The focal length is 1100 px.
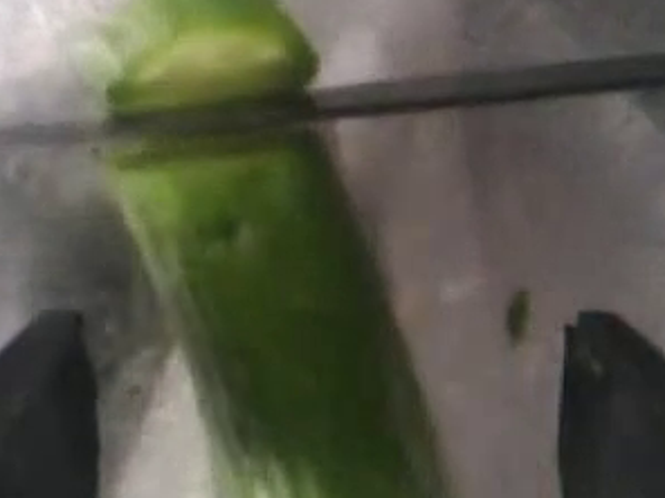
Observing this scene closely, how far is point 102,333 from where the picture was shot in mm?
140

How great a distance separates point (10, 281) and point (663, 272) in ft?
0.310

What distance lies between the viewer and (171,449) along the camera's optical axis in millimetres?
146

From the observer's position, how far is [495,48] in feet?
0.496

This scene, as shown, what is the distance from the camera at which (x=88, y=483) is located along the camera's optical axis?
128mm

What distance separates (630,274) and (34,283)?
3.38 inches

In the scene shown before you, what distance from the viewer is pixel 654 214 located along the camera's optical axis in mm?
166

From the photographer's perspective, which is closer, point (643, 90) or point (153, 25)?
point (153, 25)

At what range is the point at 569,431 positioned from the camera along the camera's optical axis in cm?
13.1

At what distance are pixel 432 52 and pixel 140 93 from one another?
0.041m

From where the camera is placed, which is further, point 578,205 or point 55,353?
point 578,205

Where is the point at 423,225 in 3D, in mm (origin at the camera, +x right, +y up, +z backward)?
(13, 3, -155)

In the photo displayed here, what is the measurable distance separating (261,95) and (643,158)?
0.062m

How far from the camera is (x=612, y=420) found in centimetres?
11.4

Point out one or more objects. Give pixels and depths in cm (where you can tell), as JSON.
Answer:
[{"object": "knife", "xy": [499, 88], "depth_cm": 15.3}, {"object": "short pale-green round", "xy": [198, 41], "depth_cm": 13.0}, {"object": "vegetable", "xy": [304, 465]}]

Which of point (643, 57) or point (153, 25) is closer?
point (153, 25)

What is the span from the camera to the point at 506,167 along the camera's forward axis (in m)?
0.157

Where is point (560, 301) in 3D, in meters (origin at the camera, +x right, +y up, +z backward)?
(0.033, -0.007, -0.164)
